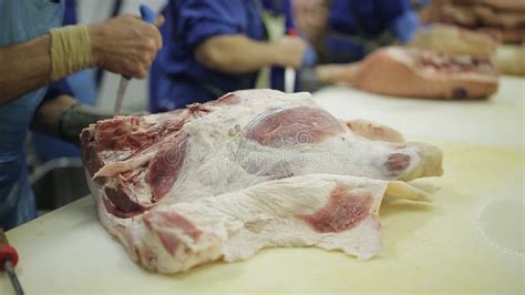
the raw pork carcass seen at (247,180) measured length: 50 cm
